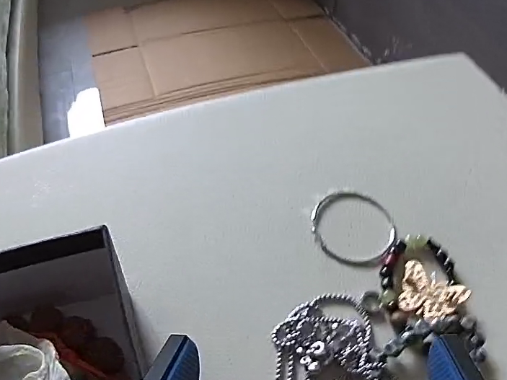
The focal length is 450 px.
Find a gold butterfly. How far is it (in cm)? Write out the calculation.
Location: (433, 298)
Edges: (402, 281), (455, 311)
Apparent size = √((455 − 402)² + (311 − 281)²) = 61 px
Physical size ≈ 3.5 cm
Depth = focal length × physical size / apparent size = 450 × 3.5 / 61 = 25.8 cm
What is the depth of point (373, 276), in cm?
25.1
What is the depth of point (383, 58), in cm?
106.5
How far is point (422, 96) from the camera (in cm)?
34.9
